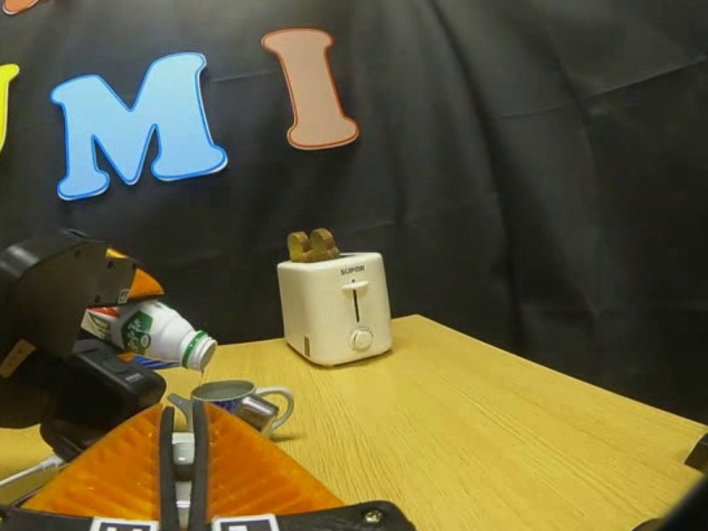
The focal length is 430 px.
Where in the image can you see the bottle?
[155, 335]

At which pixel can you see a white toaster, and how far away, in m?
(335,307), 0.548 m

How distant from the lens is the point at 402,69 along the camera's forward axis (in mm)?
817

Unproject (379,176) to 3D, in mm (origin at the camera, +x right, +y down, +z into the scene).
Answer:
(58, -196, 824)

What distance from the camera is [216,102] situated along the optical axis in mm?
732

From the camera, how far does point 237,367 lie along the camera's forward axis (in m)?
0.59

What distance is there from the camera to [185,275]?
0.73m

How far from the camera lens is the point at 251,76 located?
75.4cm

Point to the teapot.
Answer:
[237,401]

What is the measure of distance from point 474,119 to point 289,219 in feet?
1.49

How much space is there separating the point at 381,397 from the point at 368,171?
1.752ft

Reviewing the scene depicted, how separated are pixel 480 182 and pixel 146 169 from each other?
0.66 metres

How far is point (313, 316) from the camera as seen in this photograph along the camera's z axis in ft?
1.84

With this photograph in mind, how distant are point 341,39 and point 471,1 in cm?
35.1

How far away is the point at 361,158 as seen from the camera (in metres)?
0.82

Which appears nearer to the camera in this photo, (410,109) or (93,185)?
(93,185)

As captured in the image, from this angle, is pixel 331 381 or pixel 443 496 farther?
pixel 331 381

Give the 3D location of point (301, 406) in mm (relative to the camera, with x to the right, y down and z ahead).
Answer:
(-45, 171, 425)

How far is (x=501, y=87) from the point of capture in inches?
29.78

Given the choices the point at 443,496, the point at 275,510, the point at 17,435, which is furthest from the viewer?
the point at 17,435
